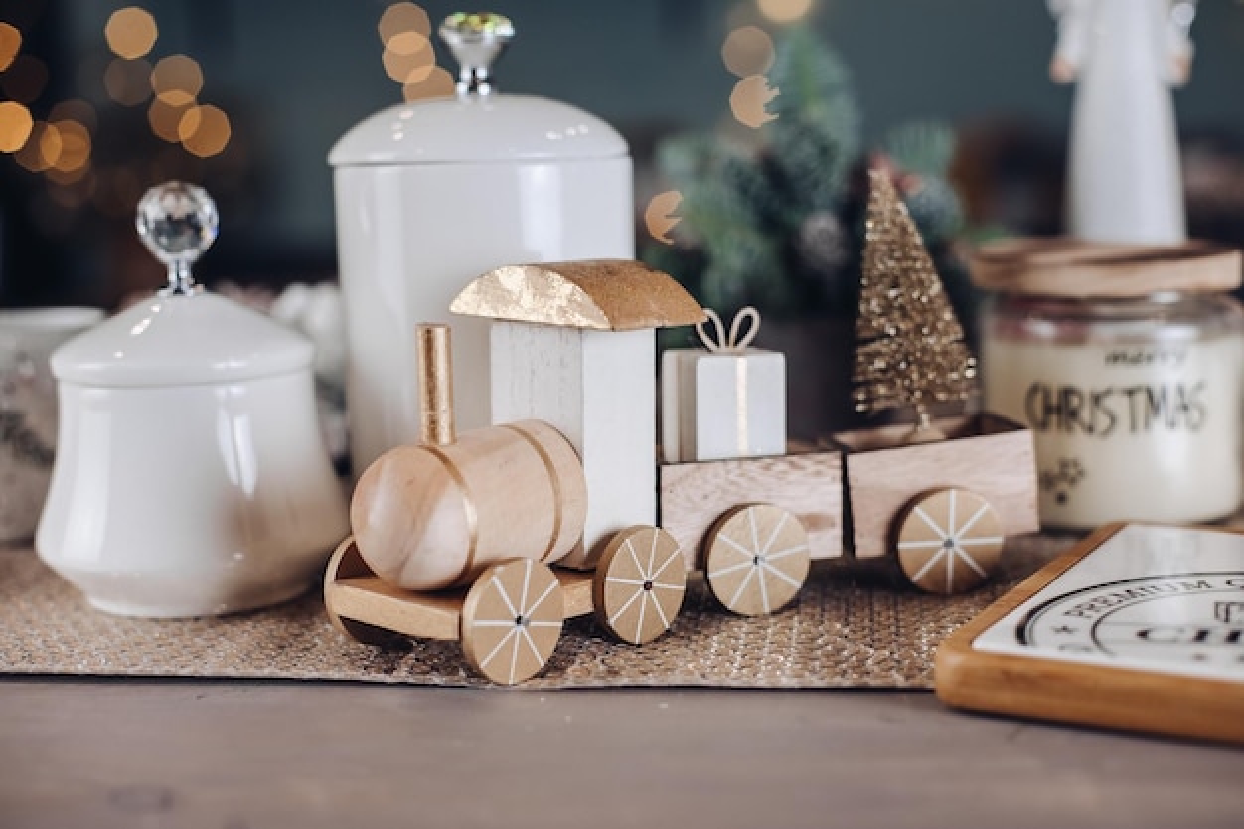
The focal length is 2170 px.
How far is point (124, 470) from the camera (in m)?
0.774
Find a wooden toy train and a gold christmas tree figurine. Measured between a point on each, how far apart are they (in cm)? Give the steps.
Wooden toy train: pixel (628, 499), depth ≈ 74.8 cm
Gold christmas tree figurine: pixel (905, 321), depth ≈ 83.1 cm
Offset in the image plane ≈ 12.5 cm
Depth offset = 83.1 - 74.8 = 8.3 cm
Straight-line distance = sqrt(offset in the image plane^2 + depth offset^2) = sqrt(12.5^2 + 8.3^2) = 15.0 cm
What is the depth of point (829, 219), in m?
0.930
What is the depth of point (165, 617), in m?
0.789
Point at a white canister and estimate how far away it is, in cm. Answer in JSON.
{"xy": [460, 225], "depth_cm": 80.5}
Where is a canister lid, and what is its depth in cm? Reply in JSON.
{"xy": [475, 118], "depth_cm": 80.9}
